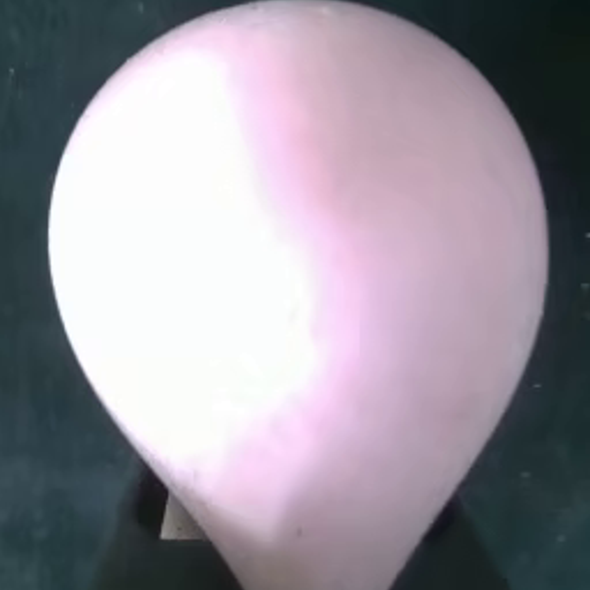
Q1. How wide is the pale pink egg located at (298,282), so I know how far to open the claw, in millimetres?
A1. 56 mm

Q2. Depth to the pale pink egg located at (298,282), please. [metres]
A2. 0.073 m

